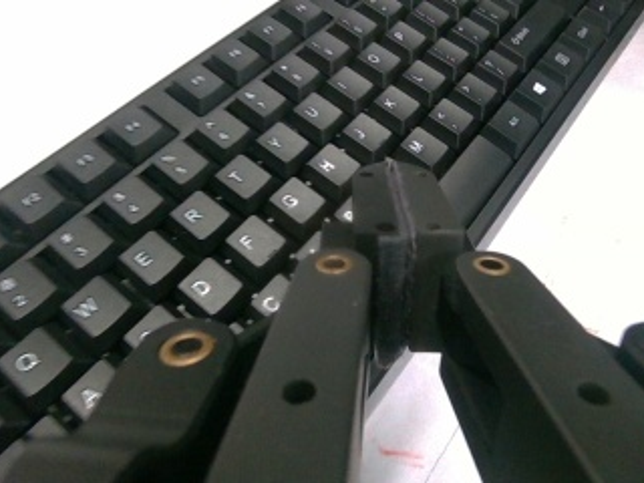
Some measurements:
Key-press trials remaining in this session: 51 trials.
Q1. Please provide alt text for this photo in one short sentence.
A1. A black robotic gripper is positioned over a black computer keyboard on a white surface.

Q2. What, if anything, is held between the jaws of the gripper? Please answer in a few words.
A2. Nothing is being held.

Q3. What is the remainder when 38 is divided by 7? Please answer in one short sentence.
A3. The remainder is 3.

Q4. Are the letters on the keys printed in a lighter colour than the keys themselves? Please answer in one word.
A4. Yes

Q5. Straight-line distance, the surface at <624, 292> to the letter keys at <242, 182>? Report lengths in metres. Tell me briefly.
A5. About 0.142 m apart.

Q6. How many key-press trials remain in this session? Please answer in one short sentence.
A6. There are 51 trials remaining in this session.

